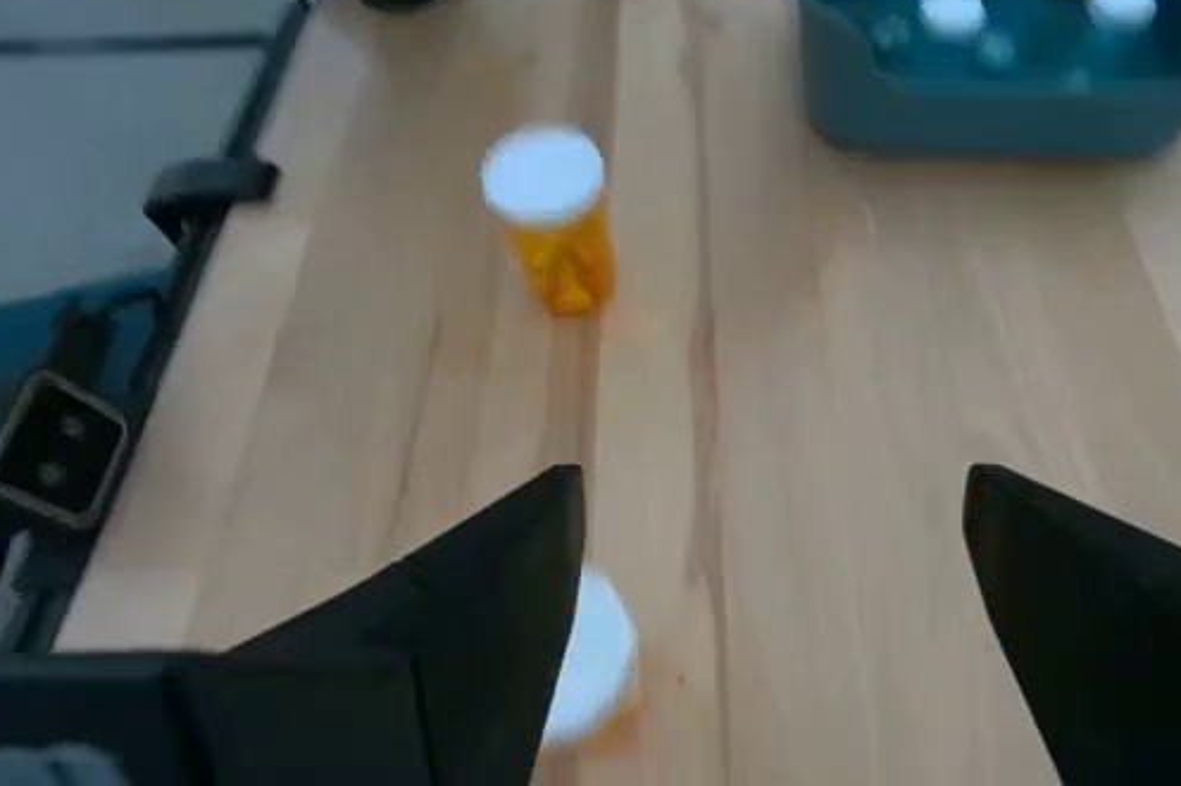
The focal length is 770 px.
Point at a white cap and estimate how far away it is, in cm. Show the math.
Pixel: (544, 165)
Edge pixels: (482, 176), (603, 176)
Apparent size = 603 - 482 = 121 px
Physical size ≈ 4.5 cm
Depth = focal length × physical size / apparent size = 770 × 4.5 / 121 = 28.6 cm
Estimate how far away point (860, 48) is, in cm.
31.4
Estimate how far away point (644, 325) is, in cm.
32.5
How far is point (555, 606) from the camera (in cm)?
9.0
